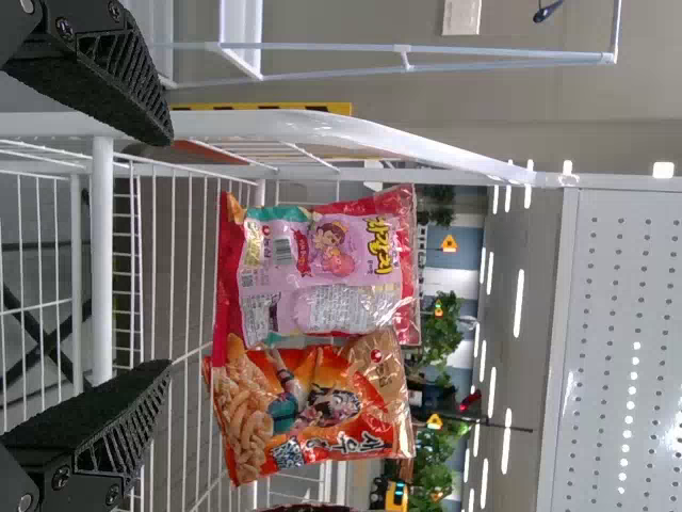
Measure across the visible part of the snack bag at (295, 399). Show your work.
Real size ≈ 20.1 cm
Edges: (216, 413), (404, 382)
Size in pixels = √((404 - 216)² + (413 - 382)²) = 191 px
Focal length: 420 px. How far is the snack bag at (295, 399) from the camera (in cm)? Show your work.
Distance = focal length × real size / size in pixels = 420 × 20.1 / 191 = 44.2 cm
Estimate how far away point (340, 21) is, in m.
1.488
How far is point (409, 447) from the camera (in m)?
0.478
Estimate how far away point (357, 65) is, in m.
1.478
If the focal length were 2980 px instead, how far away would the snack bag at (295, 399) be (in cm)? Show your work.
Distance = focal length × real size / size in pixels = 2980 × 20.1 / 191 = 313.6 cm
